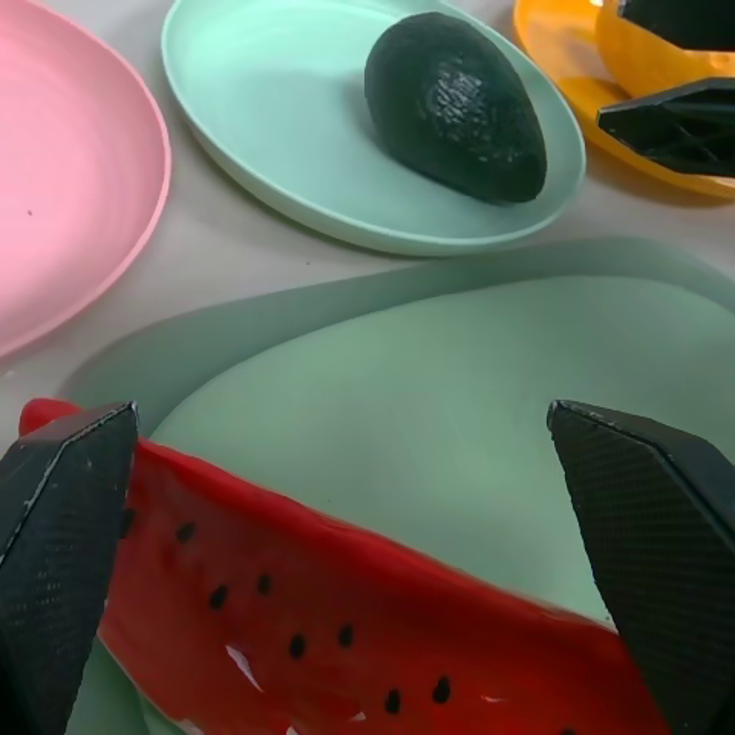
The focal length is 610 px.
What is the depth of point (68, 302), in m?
0.185
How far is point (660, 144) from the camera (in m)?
0.192
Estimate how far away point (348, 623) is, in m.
0.107
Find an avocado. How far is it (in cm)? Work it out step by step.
Pixel: (452, 111)
Edges: (384, 147), (522, 84)
Size in the image = √((522 − 384)² + (147 − 84)²) = 152 px
Actual size ≈ 6.0 cm
Distance = focal length × actual size ÷ size in the image = 610 × 6.0 ÷ 152 = 24.1 cm
